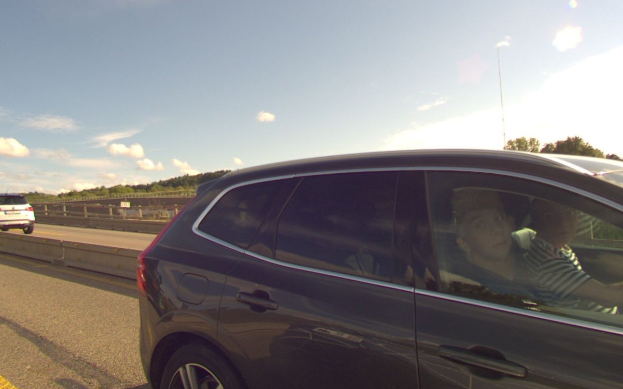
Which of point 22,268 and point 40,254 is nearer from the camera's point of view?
point 22,268

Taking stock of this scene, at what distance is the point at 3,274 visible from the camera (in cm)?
839

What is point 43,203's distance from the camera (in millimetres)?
16036

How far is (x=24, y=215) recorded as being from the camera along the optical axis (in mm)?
15119

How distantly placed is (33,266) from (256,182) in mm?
8840

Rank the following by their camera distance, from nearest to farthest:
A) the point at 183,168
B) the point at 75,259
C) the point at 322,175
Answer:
the point at 322,175, the point at 183,168, the point at 75,259

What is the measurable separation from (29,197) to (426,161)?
16.3m

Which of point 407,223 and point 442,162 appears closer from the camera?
point 407,223

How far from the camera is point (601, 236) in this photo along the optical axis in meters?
2.59

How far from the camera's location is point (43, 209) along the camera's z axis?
618 inches

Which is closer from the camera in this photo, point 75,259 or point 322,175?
point 322,175

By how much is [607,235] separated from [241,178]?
75.2 inches

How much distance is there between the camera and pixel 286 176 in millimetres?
2278

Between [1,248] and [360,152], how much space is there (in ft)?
41.1

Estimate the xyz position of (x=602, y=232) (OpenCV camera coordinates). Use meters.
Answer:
(1.61, 0.20, 2.74)

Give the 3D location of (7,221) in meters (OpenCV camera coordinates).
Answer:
(-9.98, 0.84, 14.88)

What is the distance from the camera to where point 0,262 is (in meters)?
9.94

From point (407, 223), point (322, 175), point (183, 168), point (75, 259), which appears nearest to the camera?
point (322, 175)

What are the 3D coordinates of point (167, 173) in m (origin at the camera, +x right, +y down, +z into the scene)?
(-0.89, -0.13, 2.88)

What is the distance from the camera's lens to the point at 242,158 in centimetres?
255

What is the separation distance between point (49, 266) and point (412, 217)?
29.3 feet

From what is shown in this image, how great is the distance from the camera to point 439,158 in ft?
9.26

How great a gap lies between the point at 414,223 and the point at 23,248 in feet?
36.0
